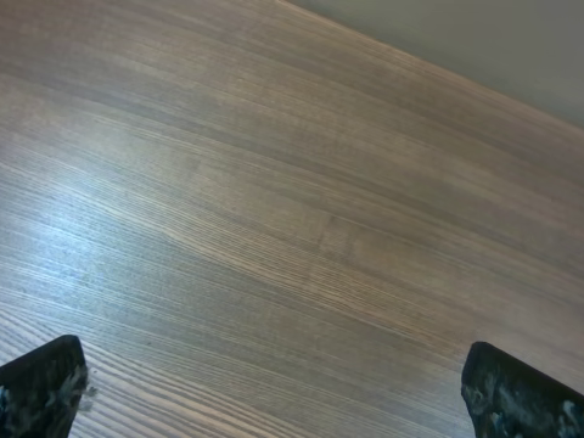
- What's the camera's distance to the point at (44, 107)? Tell me briefly.
- I'd estimate 441 millimetres.
- I'm trying to tell which is farther from the camera, the point at (377, 340) or the point at (329, 57). Tell me briefly.
- The point at (329, 57) is further.
- If I'm looking through this camera, how far away is the point at (392, 355)? Tell me briefly.
- Close to 428 millimetres.
- Between the point at (363, 124) and the point at (116, 377), which is nearer the lens? Tell me briefly.
- The point at (116, 377) sits closer.
- How far off is the point at (95, 420) from whoever took this picture? Tell me briefly.
- Close to 354 millimetres.
- Give the 3D distance separating the point at (95, 420) and the point at (44, 107). Tell me briefly.
- ~342 millimetres
- In the actual world, the point at (116, 377) is how far from the point at (377, 340)? Tell me briefly.
- About 269 millimetres.
